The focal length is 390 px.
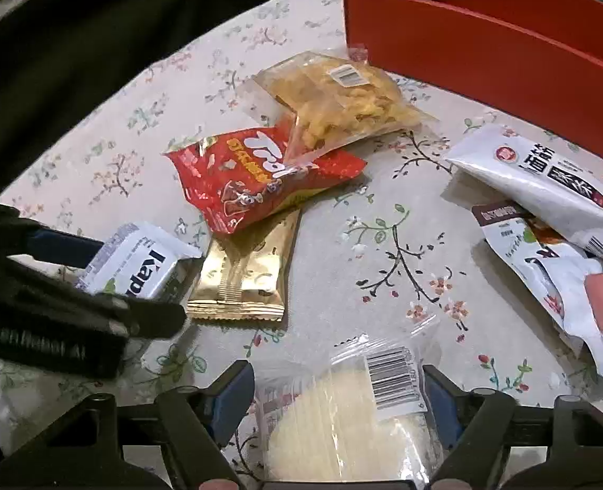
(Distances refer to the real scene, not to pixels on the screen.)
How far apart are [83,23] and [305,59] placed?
1.322 feet

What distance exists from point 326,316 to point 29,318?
0.433 ft

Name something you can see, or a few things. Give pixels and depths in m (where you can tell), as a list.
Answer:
- empty red box [523, 53]: 0.205 m
- pale round cake [349, 416]

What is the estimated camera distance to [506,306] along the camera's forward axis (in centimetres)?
17.4

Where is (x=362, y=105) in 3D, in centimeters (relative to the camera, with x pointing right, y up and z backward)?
(3.5, 8.3, -22.2)

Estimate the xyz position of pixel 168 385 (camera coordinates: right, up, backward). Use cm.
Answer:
(-6.8, -6.8, -18.0)

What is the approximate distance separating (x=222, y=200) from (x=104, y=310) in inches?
3.43

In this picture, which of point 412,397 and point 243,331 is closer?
point 412,397

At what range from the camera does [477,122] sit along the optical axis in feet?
0.814

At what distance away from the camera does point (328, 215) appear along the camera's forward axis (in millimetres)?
221

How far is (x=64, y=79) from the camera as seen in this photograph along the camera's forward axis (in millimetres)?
451

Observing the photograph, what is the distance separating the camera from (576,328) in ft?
0.455

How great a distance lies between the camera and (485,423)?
72mm

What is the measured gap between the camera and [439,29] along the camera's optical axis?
0.762 feet

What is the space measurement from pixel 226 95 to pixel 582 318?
0.295 metres

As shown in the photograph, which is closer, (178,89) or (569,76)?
(569,76)

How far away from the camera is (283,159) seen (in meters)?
0.216
